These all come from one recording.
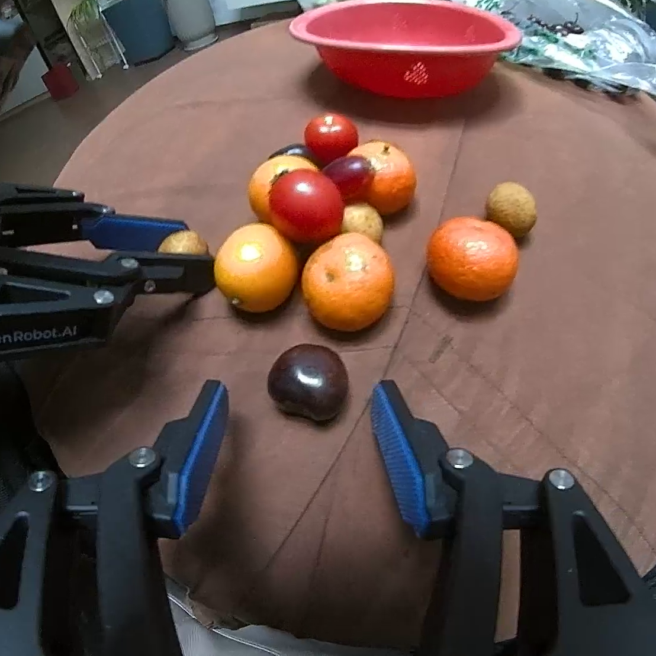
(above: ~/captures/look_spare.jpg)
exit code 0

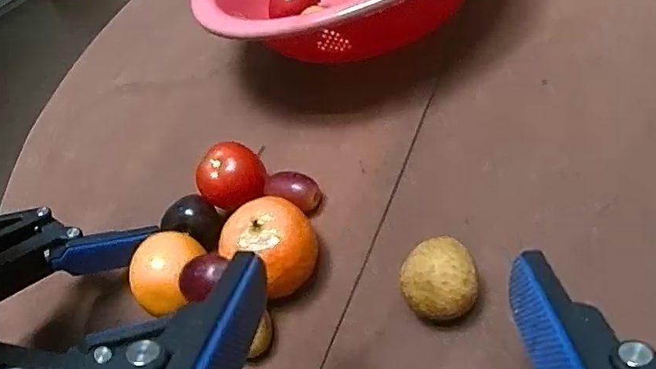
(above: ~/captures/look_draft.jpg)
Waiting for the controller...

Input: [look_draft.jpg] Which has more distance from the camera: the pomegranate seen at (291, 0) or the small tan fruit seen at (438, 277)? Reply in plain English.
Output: That's the pomegranate.
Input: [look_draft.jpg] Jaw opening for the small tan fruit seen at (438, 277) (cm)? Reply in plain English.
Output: Maybe 2.5 cm.
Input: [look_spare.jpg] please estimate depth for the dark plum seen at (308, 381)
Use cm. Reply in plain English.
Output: I'd estimate 12.5 cm.
